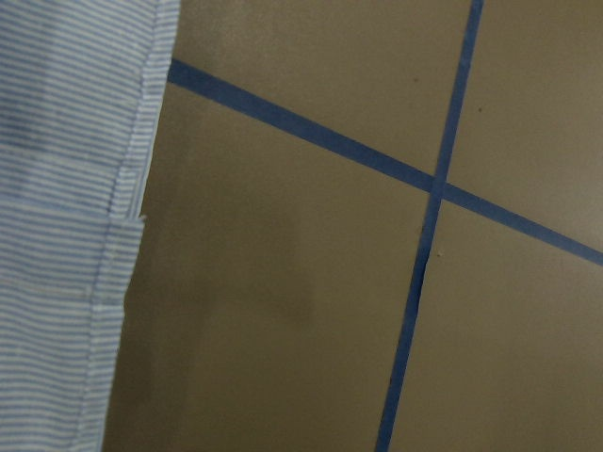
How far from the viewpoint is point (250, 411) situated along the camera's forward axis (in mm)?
194

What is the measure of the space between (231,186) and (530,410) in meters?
0.264

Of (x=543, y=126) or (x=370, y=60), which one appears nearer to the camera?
(x=370, y=60)

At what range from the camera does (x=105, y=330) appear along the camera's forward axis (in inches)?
5.64

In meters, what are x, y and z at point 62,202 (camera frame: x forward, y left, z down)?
(0.143, 0.079, -0.007)

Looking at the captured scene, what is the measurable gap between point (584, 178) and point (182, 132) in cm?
30.3

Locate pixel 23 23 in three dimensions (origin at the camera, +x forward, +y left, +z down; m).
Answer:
(0.135, 0.087, -0.063)

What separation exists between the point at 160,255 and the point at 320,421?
0.114 m

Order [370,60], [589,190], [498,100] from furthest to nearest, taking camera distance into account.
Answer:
1. [589,190]
2. [498,100]
3. [370,60]

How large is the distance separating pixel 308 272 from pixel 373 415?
0.289 ft

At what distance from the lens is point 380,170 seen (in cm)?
22.9

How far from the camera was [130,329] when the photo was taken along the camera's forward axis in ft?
0.549

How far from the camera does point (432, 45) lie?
247 millimetres

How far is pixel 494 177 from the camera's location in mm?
276

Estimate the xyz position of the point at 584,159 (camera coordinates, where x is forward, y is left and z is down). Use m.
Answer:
(0.329, -0.213, -0.049)

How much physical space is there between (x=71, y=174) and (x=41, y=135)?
15 millimetres

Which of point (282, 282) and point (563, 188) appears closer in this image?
point (282, 282)

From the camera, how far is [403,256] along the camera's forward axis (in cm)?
23.9

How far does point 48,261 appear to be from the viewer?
139mm

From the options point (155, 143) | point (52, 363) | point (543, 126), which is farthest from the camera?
point (543, 126)

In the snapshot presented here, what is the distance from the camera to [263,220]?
19.5 centimetres

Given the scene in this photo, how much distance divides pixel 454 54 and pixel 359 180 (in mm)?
104

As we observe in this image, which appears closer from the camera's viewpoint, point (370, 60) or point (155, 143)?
point (155, 143)
